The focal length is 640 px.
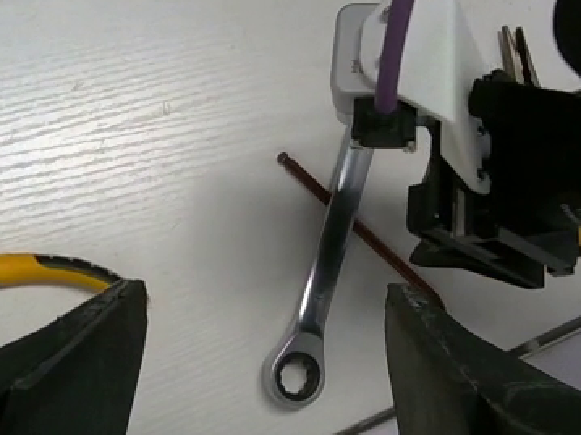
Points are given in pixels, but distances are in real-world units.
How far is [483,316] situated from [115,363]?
32.6 cm

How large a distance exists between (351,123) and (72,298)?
6.84 inches

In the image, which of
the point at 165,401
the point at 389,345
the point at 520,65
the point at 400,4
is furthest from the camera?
the point at 520,65

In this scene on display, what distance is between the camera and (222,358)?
34.2 cm

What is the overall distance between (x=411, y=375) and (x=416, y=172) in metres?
0.302

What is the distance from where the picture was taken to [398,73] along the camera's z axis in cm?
21.2

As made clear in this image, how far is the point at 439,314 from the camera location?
120 millimetres

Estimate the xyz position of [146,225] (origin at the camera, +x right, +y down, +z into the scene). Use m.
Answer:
(-0.077, 0.004, 0.339)

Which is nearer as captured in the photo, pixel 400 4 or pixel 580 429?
pixel 580 429

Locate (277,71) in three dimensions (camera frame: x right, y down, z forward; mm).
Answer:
(-8, -87, 381)

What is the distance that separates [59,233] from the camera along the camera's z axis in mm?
322

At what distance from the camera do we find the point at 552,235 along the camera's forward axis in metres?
0.277

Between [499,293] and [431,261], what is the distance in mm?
89

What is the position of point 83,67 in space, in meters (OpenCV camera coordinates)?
(-0.111, -0.081, 0.340)

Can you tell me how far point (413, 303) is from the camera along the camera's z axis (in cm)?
12.5

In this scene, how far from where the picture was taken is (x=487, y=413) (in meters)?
0.074

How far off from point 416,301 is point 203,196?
23.9 centimetres

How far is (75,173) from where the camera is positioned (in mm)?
329

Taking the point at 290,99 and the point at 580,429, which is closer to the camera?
the point at 580,429

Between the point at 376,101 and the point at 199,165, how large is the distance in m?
0.158

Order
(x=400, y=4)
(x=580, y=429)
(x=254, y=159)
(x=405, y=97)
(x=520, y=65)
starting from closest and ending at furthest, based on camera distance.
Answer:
(x=580, y=429) → (x=400, y=4) → (x=405, y=97) → (x=254, y=159) → (x=520, y=65)

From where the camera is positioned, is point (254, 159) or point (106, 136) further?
point (254, 159)

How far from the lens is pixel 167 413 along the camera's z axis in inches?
12.87
